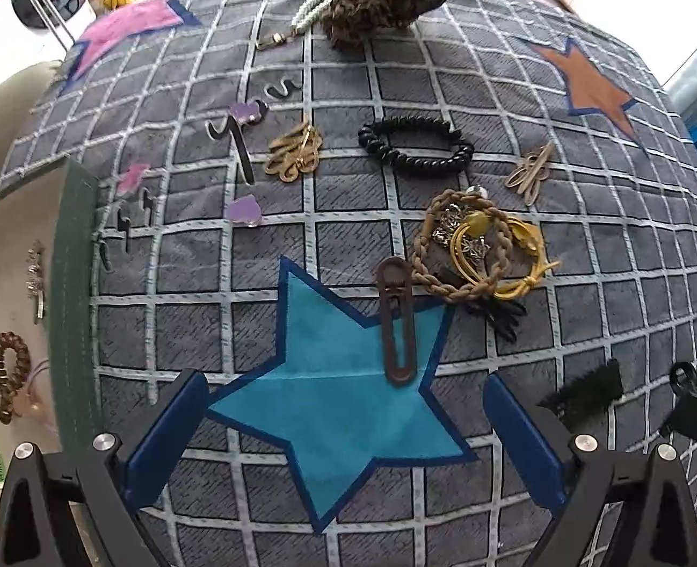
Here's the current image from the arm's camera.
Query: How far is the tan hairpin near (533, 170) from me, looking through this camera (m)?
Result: Approximately 0.177 meters
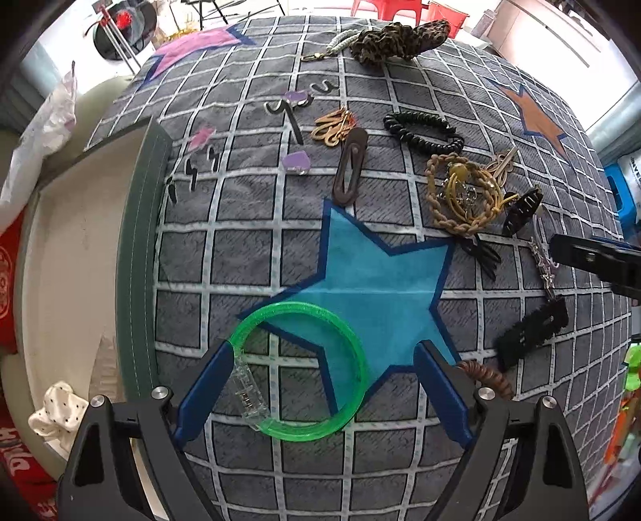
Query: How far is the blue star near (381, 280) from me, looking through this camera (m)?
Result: Approximately 0.140 meters
